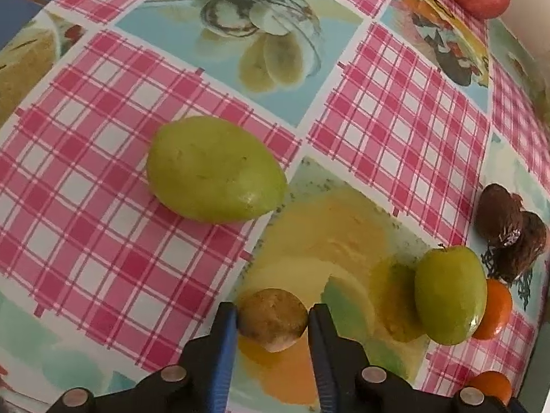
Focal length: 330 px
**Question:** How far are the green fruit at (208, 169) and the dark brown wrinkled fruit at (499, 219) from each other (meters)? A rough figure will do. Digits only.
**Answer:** 0.17

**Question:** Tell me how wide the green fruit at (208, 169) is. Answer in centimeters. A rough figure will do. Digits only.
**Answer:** 4

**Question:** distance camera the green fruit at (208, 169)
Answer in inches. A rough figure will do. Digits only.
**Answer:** 4

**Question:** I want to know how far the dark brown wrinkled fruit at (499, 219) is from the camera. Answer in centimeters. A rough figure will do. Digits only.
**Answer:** 17

